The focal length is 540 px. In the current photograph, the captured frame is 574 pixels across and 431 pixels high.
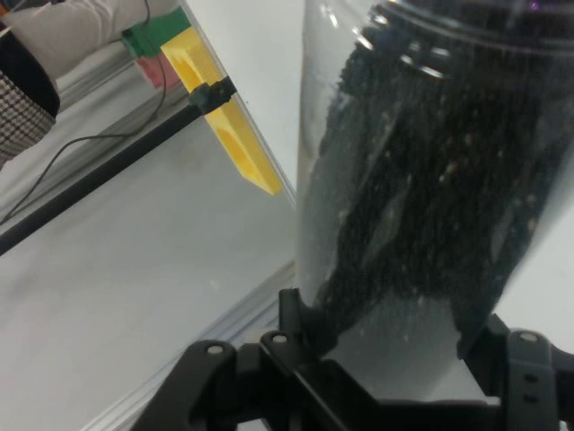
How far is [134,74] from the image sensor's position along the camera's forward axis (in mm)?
2376

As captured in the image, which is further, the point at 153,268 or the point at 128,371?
the point at 153,268

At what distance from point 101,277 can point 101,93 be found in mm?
1336

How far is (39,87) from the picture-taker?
146.3cm

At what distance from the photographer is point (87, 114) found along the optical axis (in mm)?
2245

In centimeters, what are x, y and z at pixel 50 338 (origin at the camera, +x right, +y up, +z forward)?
(-50.3, -26.2, 116.4)

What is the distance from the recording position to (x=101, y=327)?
3.716 ft

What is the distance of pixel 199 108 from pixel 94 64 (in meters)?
2.18

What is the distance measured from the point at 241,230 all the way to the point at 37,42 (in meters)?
0.78

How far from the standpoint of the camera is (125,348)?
106.0cm

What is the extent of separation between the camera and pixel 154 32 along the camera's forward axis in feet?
5.89

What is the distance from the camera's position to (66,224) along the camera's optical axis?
148.2cm

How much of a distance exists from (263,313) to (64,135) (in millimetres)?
1580

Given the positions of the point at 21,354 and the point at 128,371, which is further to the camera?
the point at 21,354

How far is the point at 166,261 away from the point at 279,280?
0.37 metres

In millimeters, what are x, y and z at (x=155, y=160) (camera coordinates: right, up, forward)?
(-389, 162, 1604)

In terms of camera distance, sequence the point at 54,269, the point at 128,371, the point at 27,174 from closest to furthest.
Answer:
the point at 128,371 → the point at 54,269 → the point at 27,174

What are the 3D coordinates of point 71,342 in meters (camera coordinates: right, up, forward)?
(-0.446, -0.264, 1.131)

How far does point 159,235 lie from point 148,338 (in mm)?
314

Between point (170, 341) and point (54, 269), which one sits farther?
point (54, 269)

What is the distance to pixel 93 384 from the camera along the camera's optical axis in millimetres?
1023

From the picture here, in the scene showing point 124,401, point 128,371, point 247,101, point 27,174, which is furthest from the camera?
point 27,174

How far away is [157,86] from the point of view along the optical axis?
199.5 cm
